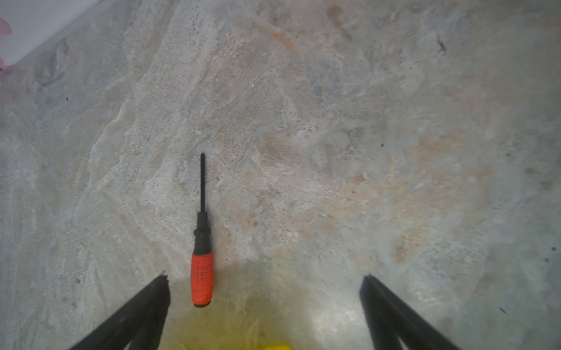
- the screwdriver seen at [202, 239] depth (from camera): 17.5 cm
